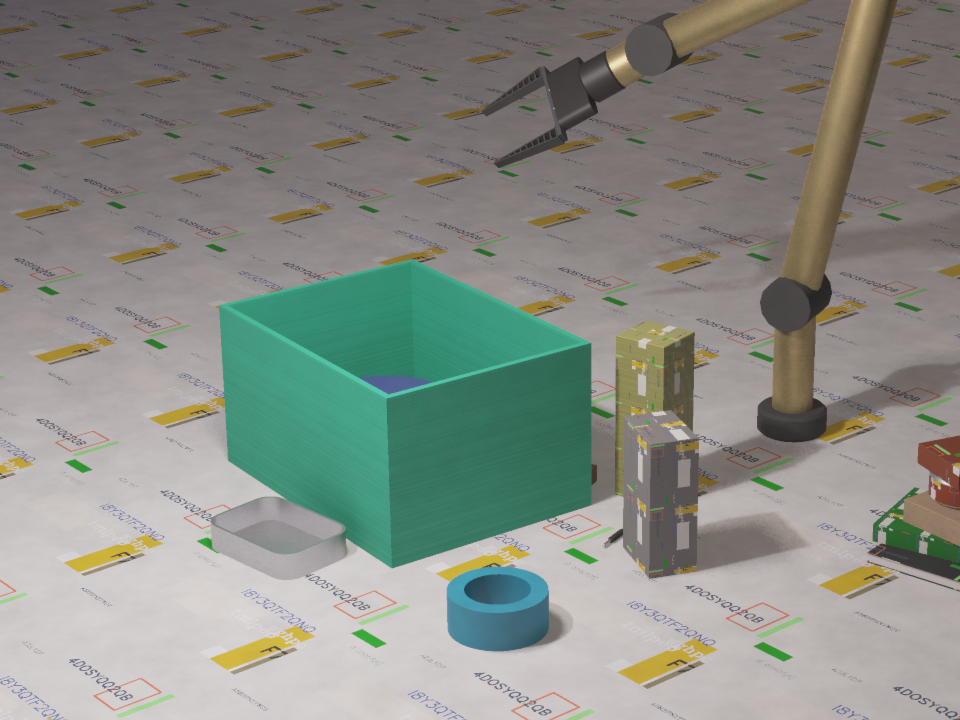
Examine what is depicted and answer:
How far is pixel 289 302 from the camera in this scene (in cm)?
310.5

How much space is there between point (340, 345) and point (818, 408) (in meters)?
0.648

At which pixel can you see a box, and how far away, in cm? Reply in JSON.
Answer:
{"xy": [660, 493], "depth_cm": 275.3}

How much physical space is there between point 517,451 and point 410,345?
0.404m

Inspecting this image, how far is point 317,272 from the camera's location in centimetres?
383.8

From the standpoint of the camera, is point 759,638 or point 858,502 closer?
point 759,638

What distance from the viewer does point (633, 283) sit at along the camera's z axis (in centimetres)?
376.5

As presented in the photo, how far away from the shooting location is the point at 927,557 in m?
2.802

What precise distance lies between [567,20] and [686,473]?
112.98 inches

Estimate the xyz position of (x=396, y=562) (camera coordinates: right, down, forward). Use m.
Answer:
(-0.100, 0.242, 2.827)

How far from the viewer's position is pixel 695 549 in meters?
2.794

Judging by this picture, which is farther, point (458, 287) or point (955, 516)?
point (458, 287)

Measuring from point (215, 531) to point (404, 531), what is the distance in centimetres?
23.6

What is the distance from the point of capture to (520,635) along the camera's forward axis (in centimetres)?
262.7

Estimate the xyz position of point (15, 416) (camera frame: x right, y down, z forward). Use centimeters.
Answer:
(-64.6, 7.9, 328.8)

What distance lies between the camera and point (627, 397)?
9.687 ft

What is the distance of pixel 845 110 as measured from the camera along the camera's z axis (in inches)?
117.40

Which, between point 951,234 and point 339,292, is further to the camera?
point 951,234
